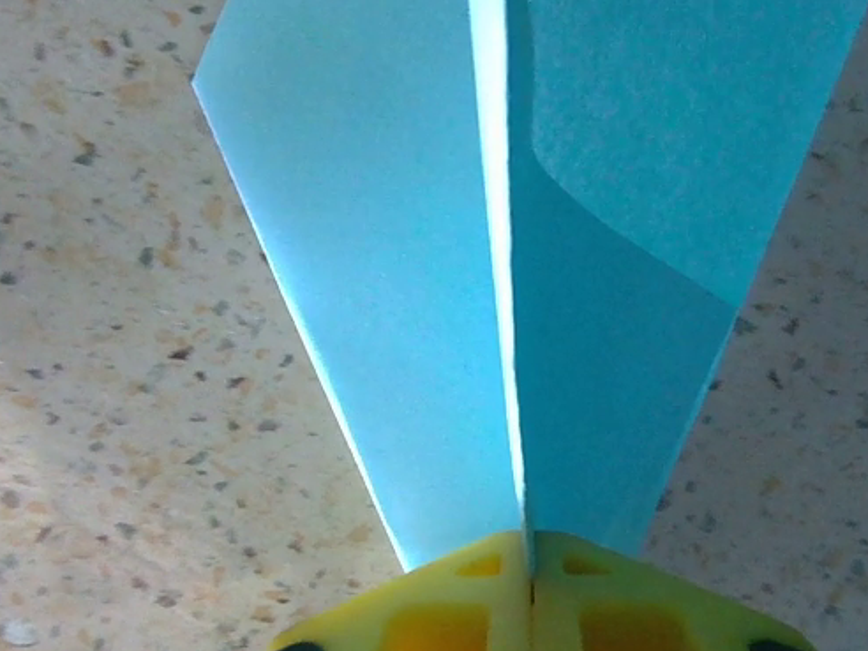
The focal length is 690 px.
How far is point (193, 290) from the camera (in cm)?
10.5
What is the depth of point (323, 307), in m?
0.11
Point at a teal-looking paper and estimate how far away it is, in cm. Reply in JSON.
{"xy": [514, 156], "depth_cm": 11.1}
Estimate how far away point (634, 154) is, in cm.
11.5
